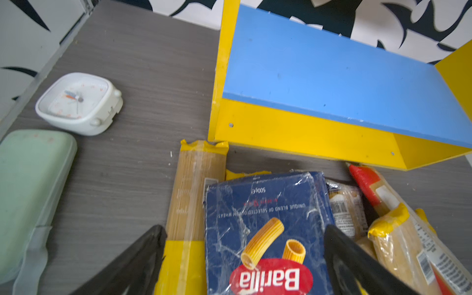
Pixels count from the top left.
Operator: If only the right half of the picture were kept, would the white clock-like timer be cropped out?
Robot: yes
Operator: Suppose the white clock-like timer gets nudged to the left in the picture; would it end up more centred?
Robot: no
